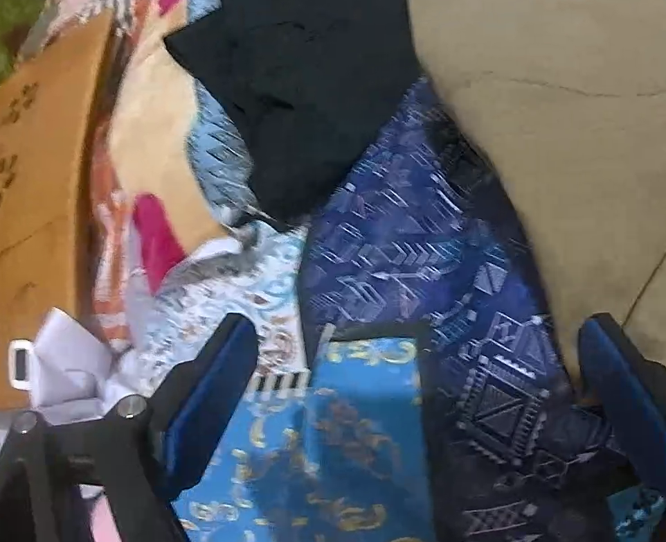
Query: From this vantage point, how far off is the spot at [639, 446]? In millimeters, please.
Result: 65 millimeters
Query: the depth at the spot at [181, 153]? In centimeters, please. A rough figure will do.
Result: 27 centimeters
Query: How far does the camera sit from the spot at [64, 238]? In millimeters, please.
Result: 340 millimeters
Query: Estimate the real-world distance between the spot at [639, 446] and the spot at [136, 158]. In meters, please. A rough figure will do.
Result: 0.33 meters
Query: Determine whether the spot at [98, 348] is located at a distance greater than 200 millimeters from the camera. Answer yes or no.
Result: yes
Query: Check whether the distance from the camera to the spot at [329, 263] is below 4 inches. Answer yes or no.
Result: no
